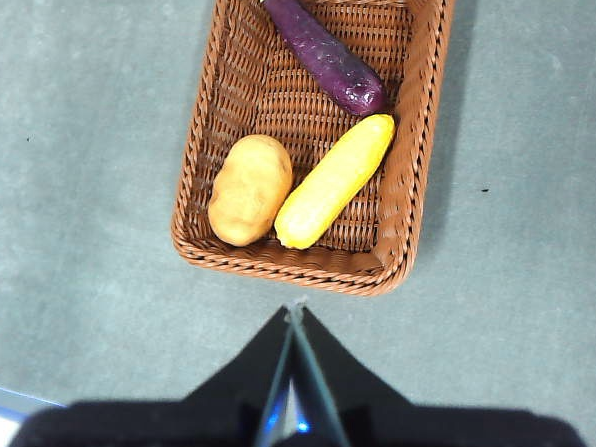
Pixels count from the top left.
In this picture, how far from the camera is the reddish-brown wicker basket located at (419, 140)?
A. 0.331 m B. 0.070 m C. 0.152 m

A. 0.331 m

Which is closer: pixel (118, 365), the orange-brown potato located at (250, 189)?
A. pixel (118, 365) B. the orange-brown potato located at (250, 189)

B. the orange-brown potato located at (250, 189)

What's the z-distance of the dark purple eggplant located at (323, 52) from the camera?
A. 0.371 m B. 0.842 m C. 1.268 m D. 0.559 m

A. 0.371 m

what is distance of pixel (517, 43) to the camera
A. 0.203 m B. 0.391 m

B. 0.391 m

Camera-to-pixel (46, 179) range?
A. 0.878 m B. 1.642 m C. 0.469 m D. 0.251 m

C. 0.469 m

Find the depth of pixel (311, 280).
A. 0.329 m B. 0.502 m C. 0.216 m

A. 0.329 m

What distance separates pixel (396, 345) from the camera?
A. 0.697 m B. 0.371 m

B. 0.371 m

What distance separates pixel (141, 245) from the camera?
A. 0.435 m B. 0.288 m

A. 0.435 m

